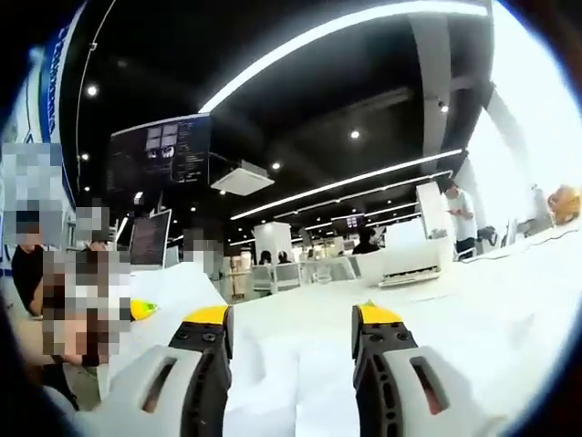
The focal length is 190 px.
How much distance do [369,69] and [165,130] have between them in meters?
2.284

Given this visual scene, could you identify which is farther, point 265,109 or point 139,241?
point 265,109

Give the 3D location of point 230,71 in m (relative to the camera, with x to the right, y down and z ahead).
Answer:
(-0.713, -1.732, 1.696)

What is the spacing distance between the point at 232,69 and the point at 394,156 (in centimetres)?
349.7

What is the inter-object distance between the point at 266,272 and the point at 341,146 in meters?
2.700

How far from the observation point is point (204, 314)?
0.087m

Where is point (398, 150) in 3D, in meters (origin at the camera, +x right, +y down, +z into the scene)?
(2.193, -1.409, 3.334)

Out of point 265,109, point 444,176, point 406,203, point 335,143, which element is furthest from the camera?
point 406,203

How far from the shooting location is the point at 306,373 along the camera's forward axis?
0.600ft

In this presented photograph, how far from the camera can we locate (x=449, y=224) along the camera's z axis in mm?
3965

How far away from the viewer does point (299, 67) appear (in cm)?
171.7

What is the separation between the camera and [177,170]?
71.8 centimetres

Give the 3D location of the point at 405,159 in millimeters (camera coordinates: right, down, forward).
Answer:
(2562, -1337, 3626)

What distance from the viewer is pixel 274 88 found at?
2.009 metres

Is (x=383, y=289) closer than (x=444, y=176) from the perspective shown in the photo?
Yes

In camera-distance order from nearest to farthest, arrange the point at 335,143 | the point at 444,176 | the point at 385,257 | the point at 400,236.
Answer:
the point at 385,257
the point at 400,236
the point at 335,143
the point at 444,176

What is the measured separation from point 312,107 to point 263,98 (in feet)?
2.272

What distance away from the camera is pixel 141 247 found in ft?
2.154

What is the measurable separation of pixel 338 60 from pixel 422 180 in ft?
14.528

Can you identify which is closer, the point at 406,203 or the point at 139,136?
the point at 139,136

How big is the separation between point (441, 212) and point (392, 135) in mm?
2955

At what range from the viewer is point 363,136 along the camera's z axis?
2.992 m

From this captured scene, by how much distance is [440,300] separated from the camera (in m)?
0.318
